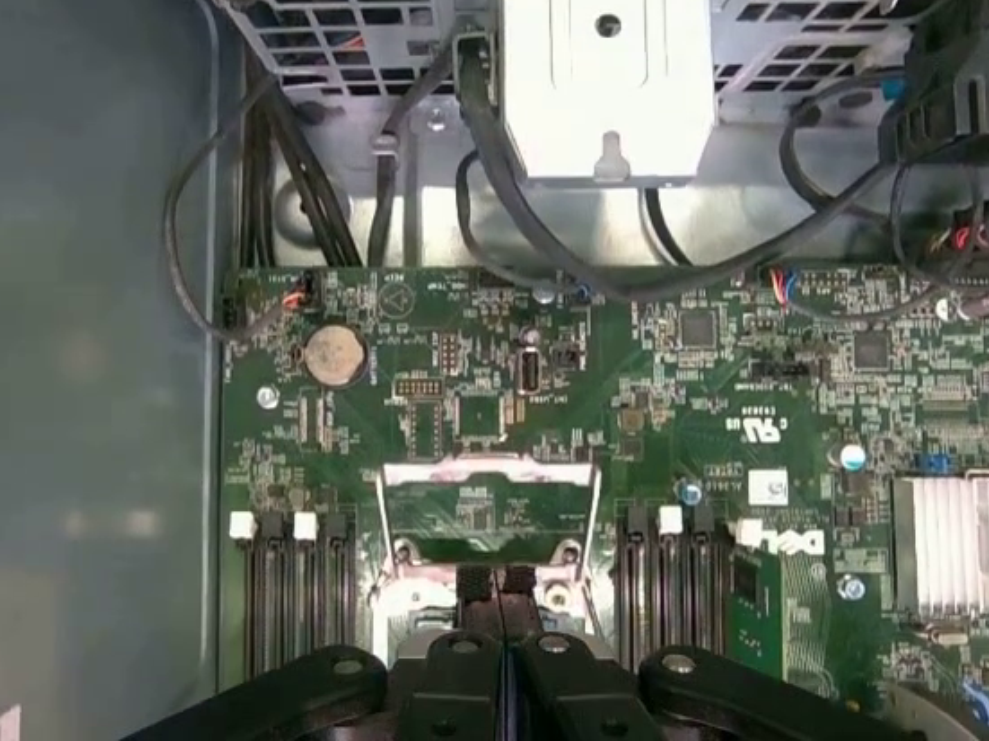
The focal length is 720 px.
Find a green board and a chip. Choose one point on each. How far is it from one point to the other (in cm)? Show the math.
Green board: at (717, 392), depth ≈ 23.9 cm
Chip: at (697, 323), depth ≈ 24.1 cm
Offset across the image ≈ 2.4 cm
Depth offset = 24.1 - 23.9 = 0.2 cm
Distance = √(offset across the image² + depth offset²) = √(2.4² + 0.2²) = 2.4 cm
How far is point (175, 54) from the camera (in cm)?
21.3
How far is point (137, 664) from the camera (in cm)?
18.9
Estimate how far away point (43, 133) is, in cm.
14.4
